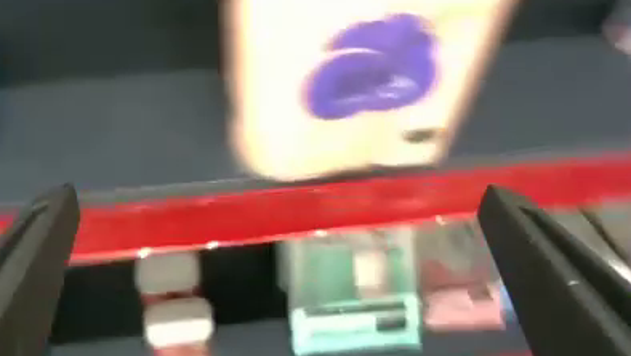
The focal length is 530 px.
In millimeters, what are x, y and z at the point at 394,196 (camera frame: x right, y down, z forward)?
(57, 14, 396)

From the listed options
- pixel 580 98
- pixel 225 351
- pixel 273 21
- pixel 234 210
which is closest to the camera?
pixel 273 21

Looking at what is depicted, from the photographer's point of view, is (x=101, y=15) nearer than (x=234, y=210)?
No

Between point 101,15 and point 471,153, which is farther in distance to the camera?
point 101,15

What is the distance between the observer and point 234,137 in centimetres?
39.1

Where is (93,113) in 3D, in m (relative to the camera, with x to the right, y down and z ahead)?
(-0.172, -0.051, 0.397)

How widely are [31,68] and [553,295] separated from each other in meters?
0.44

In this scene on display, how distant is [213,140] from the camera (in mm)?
390

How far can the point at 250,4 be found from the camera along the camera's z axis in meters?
0.27

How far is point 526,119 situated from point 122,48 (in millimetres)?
339

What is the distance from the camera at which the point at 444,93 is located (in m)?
0.36

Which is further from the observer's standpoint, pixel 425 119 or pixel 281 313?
pixel 281 313

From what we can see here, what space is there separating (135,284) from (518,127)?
1.760ft

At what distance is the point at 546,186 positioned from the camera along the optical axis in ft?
1.40

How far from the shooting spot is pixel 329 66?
12.35 inches

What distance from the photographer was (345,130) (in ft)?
1.16

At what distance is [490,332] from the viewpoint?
0.76m

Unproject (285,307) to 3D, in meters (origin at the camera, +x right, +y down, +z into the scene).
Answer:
(-0.041, 0.184, 0.738)

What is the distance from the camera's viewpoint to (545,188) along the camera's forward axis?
0.43 metres

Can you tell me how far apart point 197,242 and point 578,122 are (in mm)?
307

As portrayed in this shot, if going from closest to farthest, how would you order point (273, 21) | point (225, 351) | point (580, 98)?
point (273, 21)
point (580, 98)
point (225, 351)

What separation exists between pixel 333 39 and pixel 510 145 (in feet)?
0.61

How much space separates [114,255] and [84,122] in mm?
109
